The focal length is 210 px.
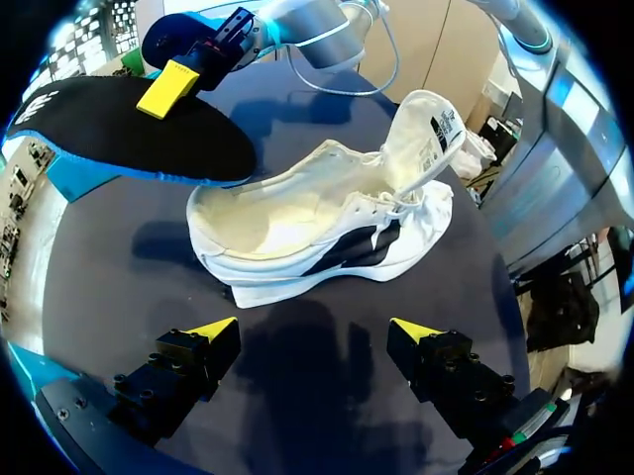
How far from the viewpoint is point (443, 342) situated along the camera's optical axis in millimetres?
69

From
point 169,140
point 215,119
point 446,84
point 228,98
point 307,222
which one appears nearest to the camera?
point 169,140

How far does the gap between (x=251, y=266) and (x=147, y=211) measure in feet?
0.831

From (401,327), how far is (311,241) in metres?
0.078

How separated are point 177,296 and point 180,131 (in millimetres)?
185

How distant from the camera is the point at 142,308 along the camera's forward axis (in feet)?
0.597

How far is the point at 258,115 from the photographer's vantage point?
14.71 inches

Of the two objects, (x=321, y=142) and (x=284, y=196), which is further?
(x=321, y=142)

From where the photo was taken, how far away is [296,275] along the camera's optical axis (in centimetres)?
16.3

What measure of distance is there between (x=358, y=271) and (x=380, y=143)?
26.5 cm

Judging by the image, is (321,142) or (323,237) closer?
(323,237)

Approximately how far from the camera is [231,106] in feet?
1.309

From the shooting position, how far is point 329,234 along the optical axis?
0.454 feet

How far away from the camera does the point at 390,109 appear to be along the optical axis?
434mm

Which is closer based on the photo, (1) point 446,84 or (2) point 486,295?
(2) point 486,295

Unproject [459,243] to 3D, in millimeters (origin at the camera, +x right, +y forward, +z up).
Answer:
(210, 254, -2)

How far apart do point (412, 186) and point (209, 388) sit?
16.3cm

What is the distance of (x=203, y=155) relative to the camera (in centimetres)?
9.3

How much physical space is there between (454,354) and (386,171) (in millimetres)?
156

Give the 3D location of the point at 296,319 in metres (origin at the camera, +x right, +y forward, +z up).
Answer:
(-0.018, 0.199, -0.076)

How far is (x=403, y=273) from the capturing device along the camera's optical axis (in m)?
0.229

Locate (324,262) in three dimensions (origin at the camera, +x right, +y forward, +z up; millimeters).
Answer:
(7, 162, -16)

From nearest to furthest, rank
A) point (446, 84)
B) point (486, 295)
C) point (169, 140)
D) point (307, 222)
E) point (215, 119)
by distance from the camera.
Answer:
1. point (169, 140)
2. point (215, 119)
3. point (307, 222)
4. point (486, 295)
5. point (446, 84)
